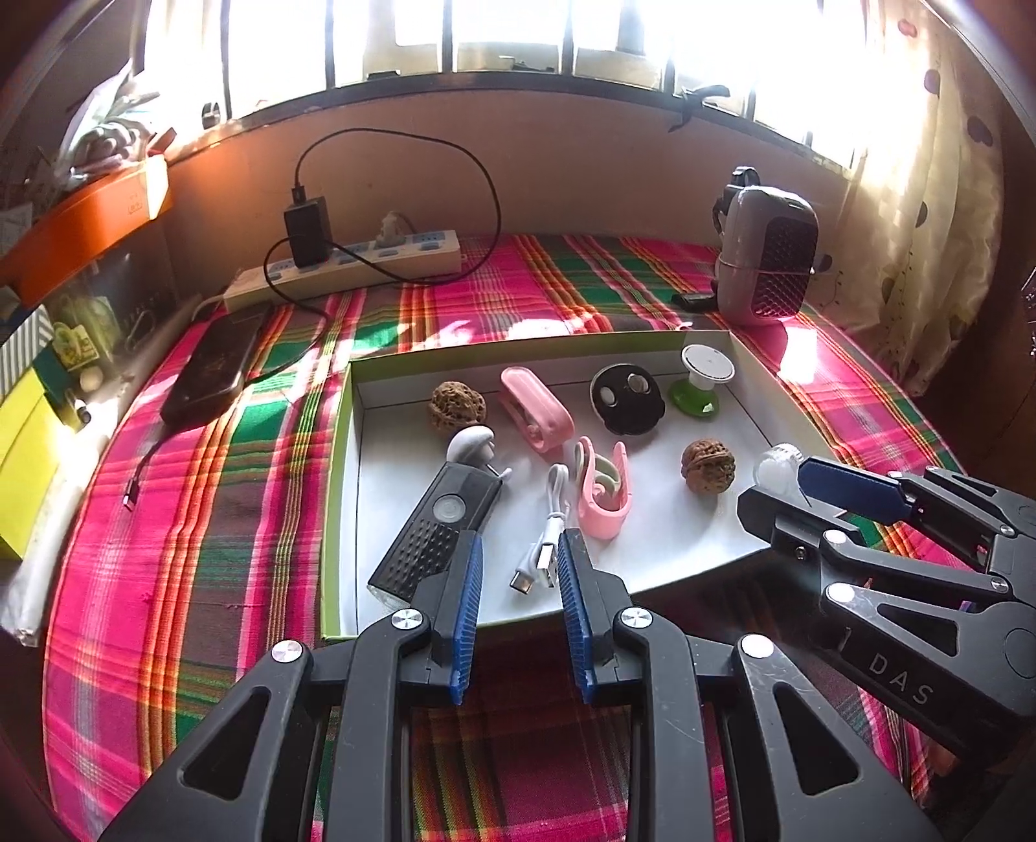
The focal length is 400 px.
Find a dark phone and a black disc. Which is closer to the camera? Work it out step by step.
Dark phone: pixel (207, 375), depth ≈ 23.3 cm
Black disc: pixel (626, 399), depth ≈ 20.8 cm
Depths: 20.8 < 23.3
Closer to the camera: black disc
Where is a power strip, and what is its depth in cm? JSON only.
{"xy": [349, 265], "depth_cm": 33.4}
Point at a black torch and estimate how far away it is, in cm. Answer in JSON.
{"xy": [434, 530], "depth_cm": 14.5}
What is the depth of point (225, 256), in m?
0.379
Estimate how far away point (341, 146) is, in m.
0.336
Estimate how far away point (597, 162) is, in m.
0.404
